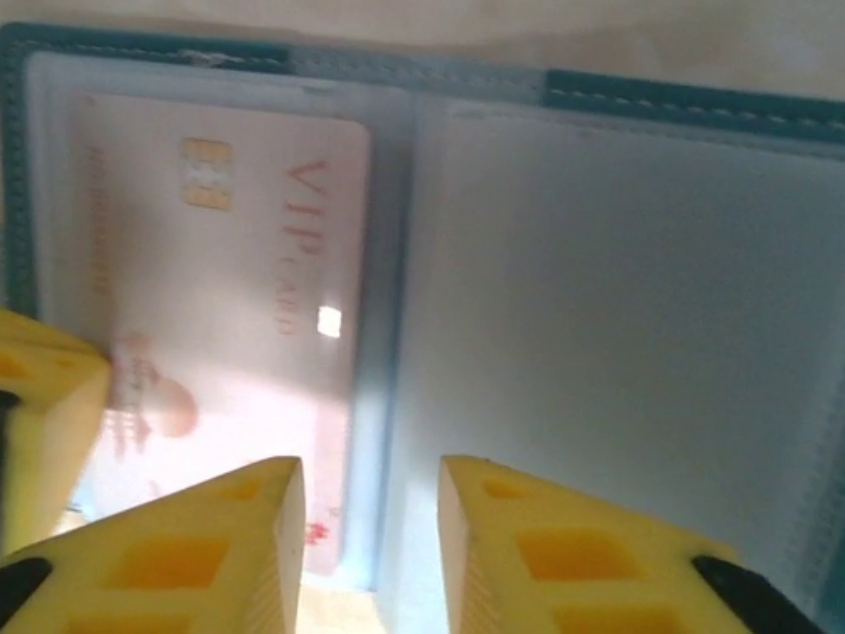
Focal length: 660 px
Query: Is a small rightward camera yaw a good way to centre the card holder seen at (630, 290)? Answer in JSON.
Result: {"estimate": "yes"}
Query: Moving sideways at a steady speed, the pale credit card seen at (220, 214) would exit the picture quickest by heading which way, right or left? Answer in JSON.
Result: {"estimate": "left"}
